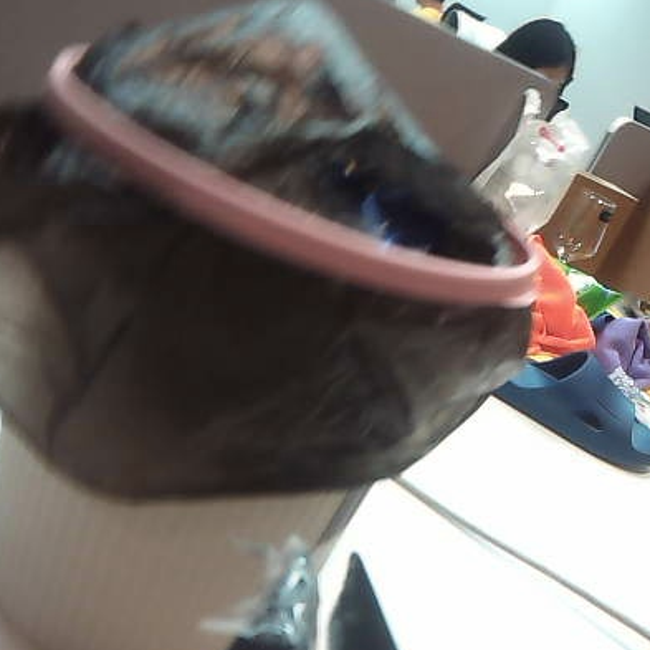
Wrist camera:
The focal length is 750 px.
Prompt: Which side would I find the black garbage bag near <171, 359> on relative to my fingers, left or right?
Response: left

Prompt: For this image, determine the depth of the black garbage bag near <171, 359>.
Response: 27.8 centimetres

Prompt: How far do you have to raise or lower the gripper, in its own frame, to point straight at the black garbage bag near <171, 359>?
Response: down: 8.1 centimetres

